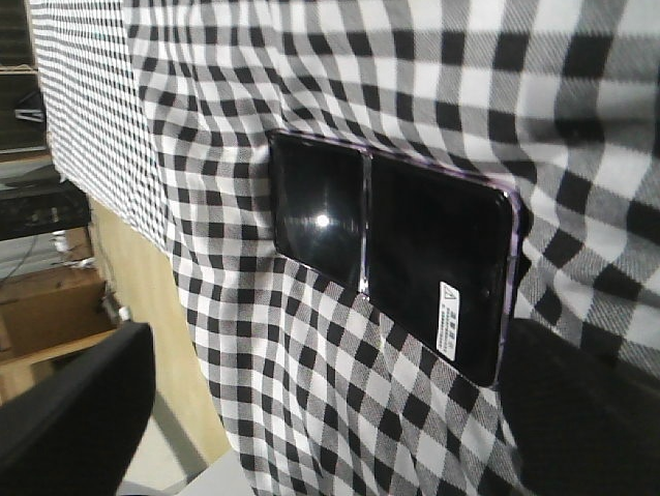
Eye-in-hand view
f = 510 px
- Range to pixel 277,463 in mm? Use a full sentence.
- The depth of pixel 277,463 is 305 mm.
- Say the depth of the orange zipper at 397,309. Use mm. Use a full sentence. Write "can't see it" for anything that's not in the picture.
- can't see it
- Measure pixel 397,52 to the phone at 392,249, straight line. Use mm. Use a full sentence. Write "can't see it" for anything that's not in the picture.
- The phone at 392,249 lies at a distance from pixel 397,52 of about 87 mm.
